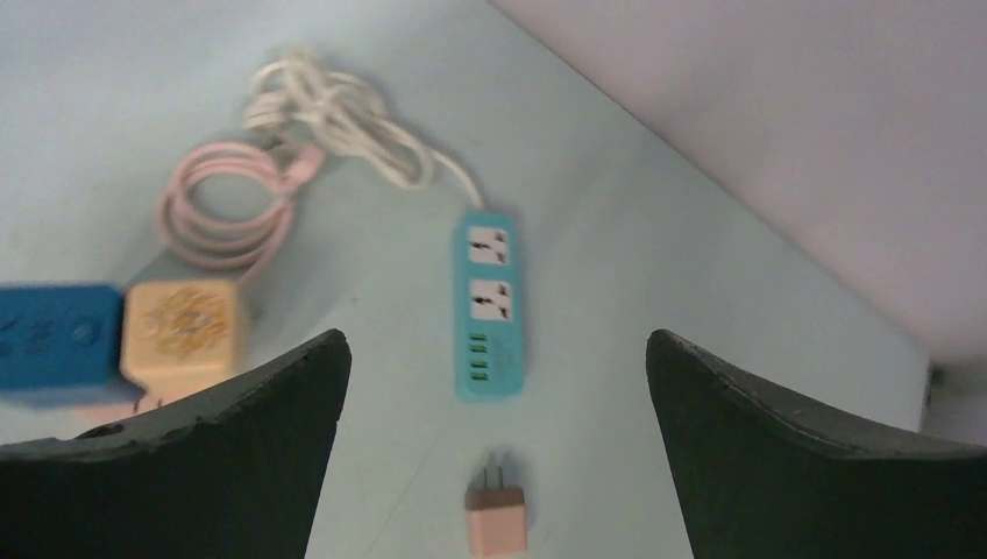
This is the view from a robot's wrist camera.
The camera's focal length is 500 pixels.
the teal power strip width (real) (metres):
0.055
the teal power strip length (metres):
0.161
